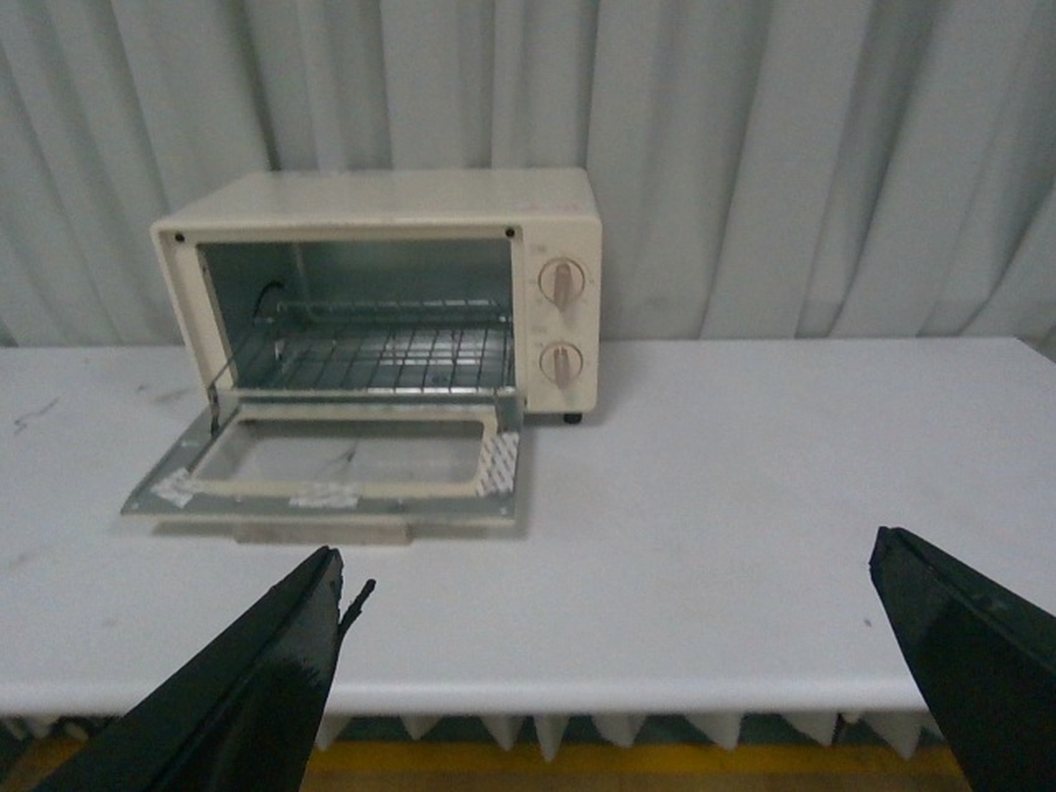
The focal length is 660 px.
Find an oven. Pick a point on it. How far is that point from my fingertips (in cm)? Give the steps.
Where the fingertips would meet: pixel (581, 551), depth ≈ 10.0 cm
Oven: pixel (380, 320), depth ≈ 72.8 cm
Forward = object depth - fingertip depth = 72.8 - 10.0 = 62.8 cm
Right of the fingertips ≈ -17.3 cm
Down from the fingertips ≈ -11.4 cm
Straight-line distance = √(forward² + right² + down²) = √(62.8² + (-17.3)² + (-11.4)²) = 66.1 cm
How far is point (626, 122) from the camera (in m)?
0.648
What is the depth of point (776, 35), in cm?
60.3
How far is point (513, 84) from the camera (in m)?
0.629
